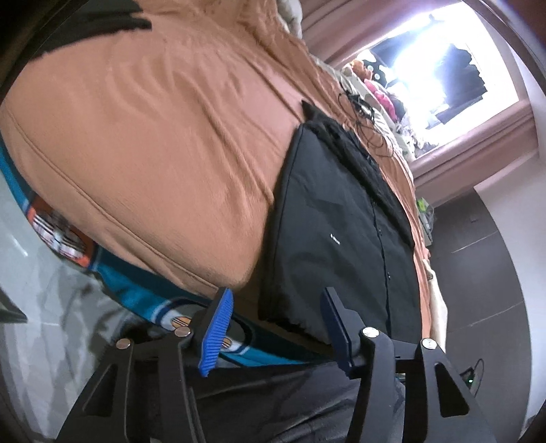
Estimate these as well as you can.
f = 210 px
- Estimate depth: the spot at pixel [383, 122]. Measure in millimeters.
- approximately 1221 mm
- What depth would a depth sensor at the camera report for the spot at pixel [309, 187], in millimeters?
- approximately 263 mm
- In this picture, how far from the camera is the spot at pixel [322, 230], in millimeters?
- approximately 233 mm
